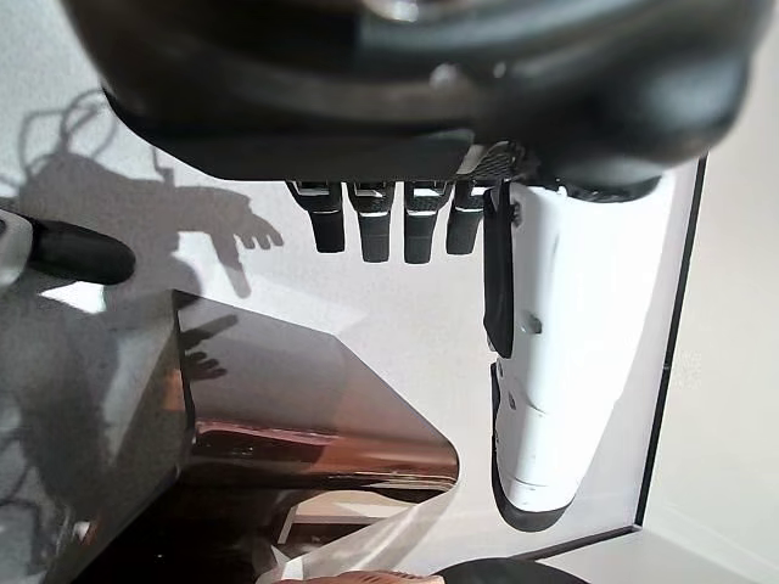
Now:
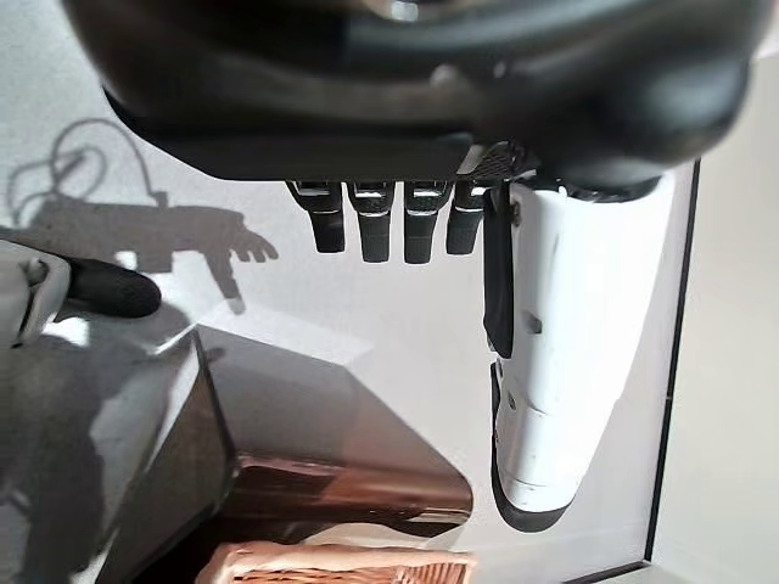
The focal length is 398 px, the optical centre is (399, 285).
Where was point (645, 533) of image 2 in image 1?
[637, 498]
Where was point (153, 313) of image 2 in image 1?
[128, 279]
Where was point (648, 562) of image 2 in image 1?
[638, 527]
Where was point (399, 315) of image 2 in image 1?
[392, 283]
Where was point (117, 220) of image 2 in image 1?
[84, 178]
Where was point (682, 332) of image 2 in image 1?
[681, 303]
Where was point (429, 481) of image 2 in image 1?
[415, 448]
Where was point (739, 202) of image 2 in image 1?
[745, 169]
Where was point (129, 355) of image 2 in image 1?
[105, 322]
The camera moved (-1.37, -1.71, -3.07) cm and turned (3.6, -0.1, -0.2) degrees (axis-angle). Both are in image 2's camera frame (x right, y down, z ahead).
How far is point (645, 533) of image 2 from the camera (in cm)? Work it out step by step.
In image 1: (637, 498)
Lens distortion: small
Corrected for the turn = (637, 498) rotated by (-3.6, 0.1, 0.2) degrees = (646, 532)
Parallax in x = 646 − 645 = 1 px, too small to triangulate
Estimated depth ≈ 174.1 cm
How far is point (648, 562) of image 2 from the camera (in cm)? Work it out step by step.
In image 1: (638, 527)
Lens distortion: small
Corrected for the turn = (638, 527) rotated by (-3.6, 0.1, 0.2) degrees = (648, 564)
Parallax in y = 564 − 562 = 2 px, too small to triangulate
Estimated depth ≈ 173.8 cm
